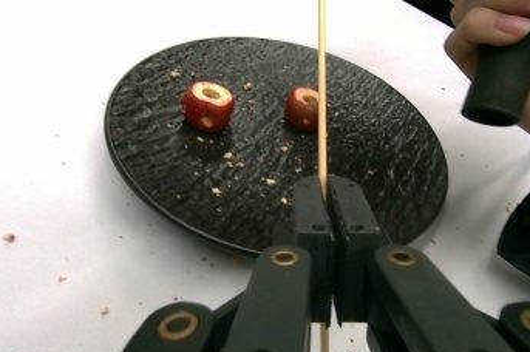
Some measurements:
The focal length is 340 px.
What's the minimum gripper opening that fits around the red fruit at (207, 101)? No need to be exact. Tell me briefly.
roughly 1 in
